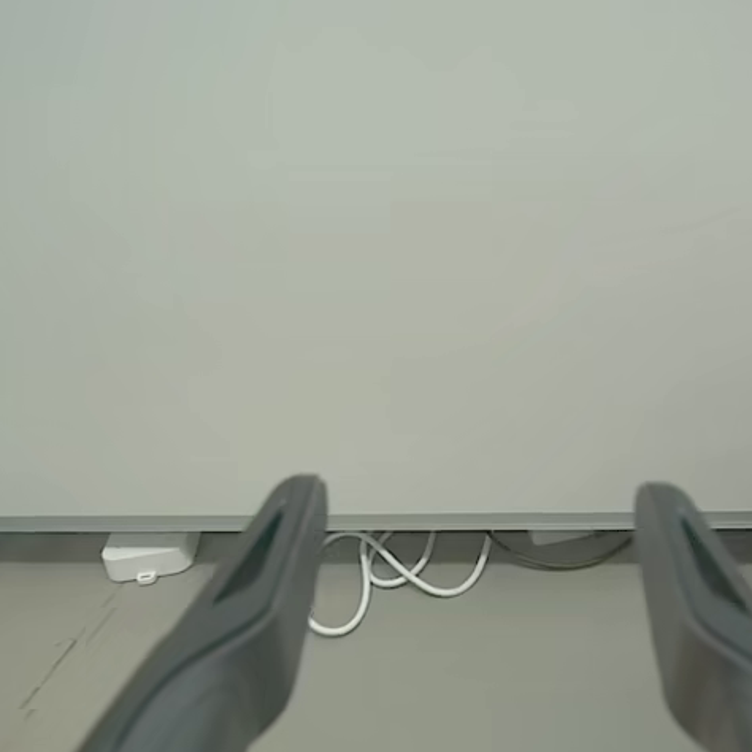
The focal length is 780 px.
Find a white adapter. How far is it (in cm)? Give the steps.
Position in the image: (143, 552)
Opposite edges: (102, 559), (194, 557)
Size in the image = sqrt((194 - 102)^2 + (559 - 557)^2) = 92 px
Real size ≈ 9.8 cm
Distance = focal length * real size / size in the image = 780 * 9.8 / 92 = 83.1 cm
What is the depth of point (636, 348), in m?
0.652
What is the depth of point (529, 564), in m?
0.819
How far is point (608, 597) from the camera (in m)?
0.768
